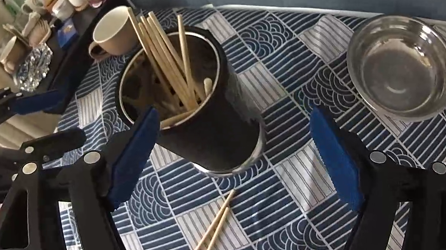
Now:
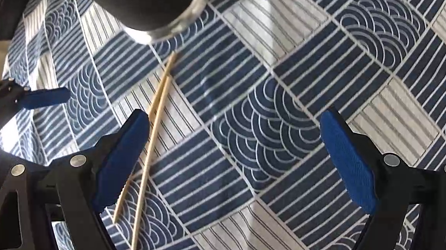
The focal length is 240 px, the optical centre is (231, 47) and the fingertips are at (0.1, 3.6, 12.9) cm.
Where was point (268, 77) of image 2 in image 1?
[302, 218]
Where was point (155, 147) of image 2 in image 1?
out of view
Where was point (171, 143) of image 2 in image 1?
out of view
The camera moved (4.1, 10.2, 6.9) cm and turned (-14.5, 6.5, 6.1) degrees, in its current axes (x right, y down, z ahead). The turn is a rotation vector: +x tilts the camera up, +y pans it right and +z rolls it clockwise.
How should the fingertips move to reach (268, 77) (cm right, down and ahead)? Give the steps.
In image 1: (302, 218)
Lens distortion: too large to triangulate
Depth: about 19.5 cm
Right of the camera = (x - centre x) * depth / focal length = (268 - 231) * 19.5 / 240 = 3.0 cm
Down from the camera = (y - centre y) * depth / focal length = (77 - 47) * 19.5 / 240 = 2.4 cm
From the fingertips = (right, down, depth) - fingertips = (3.0, 2.4, 19.5) - (0.1, 3.6, 12.9) = (2.9, -1.2, 6.6) cm
Between the fingers? no
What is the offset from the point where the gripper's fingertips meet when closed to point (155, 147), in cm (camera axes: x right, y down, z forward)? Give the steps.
In image 1: out of view, so can't triangulate
Depth: about 19.5 cm
Right of the camera: about -6.9 cm
Down from the camera: about 9.1 cm
From the fingertips = (right, down, depth) - fingertips = (-6.9, 9.1, 19.5) - (0.1, 3.6, 12.9) = (-7.0, 5.5, 6.6) cm
Between the fingers? no
